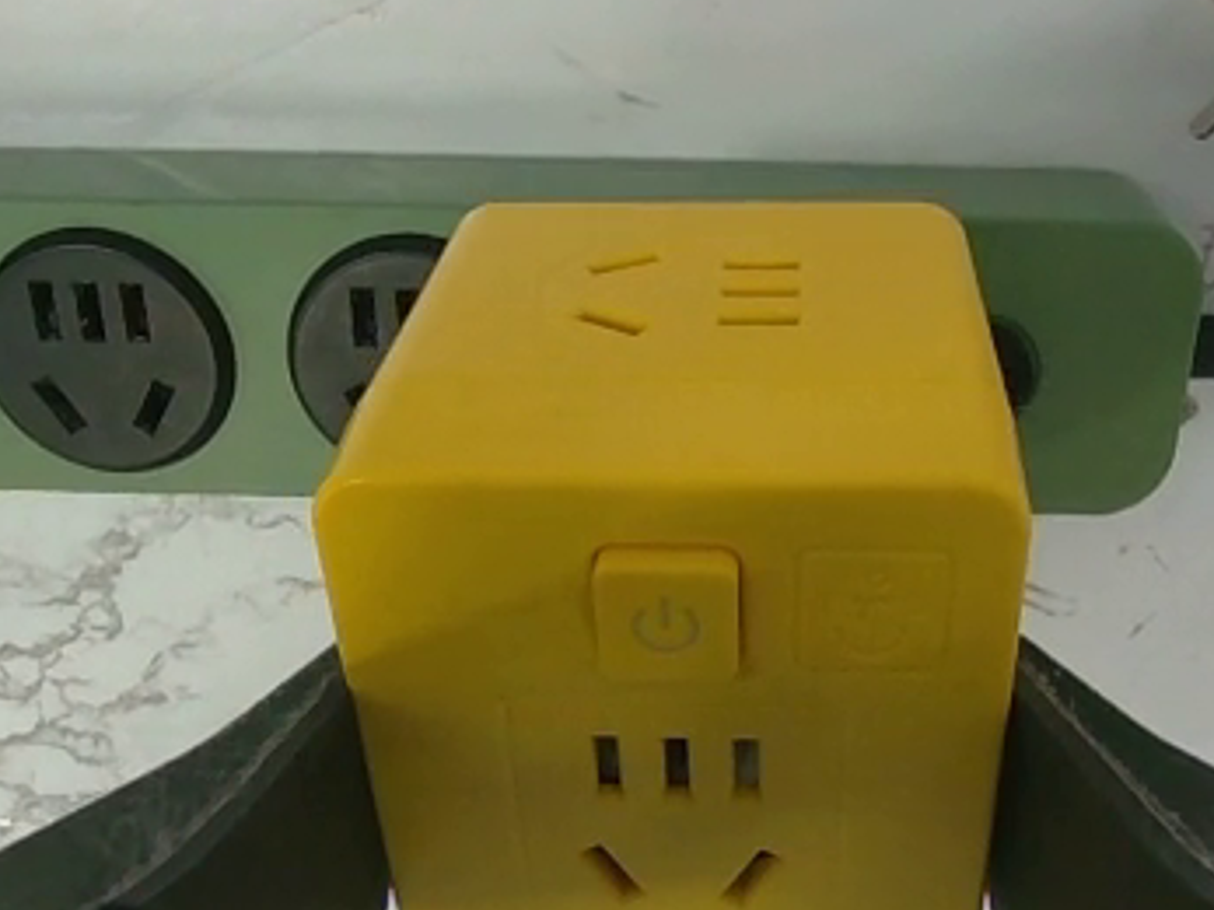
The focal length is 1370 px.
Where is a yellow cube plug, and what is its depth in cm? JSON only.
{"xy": [676, 509], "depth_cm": 10.9}
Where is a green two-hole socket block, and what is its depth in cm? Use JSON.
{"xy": [1086, 274], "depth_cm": 18.9}
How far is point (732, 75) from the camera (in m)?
0.206
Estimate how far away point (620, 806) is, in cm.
12.6
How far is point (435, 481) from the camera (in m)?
0.109
